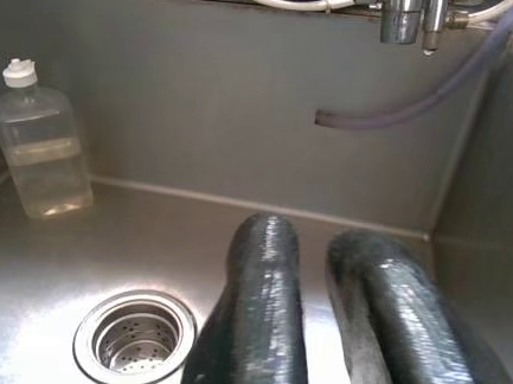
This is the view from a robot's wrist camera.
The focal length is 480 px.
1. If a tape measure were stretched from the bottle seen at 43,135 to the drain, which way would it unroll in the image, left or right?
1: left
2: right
2: right
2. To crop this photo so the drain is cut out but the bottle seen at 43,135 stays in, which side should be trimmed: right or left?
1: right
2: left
1: right
